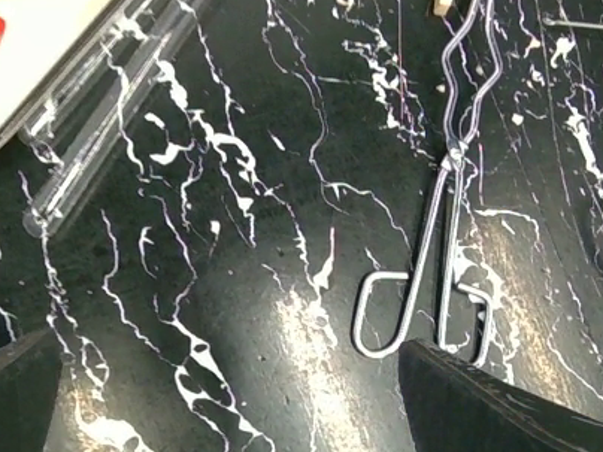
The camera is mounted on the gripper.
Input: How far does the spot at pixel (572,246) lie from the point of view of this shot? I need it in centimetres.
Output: 35.3cm
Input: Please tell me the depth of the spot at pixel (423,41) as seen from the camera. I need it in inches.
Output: 14.1in
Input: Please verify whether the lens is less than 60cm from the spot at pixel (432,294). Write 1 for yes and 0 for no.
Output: 1
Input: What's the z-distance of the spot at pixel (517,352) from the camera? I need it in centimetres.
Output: 33.6cm
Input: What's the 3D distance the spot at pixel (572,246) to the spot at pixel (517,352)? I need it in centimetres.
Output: 7.1cm
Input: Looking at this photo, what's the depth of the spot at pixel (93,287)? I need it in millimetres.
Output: 298mm
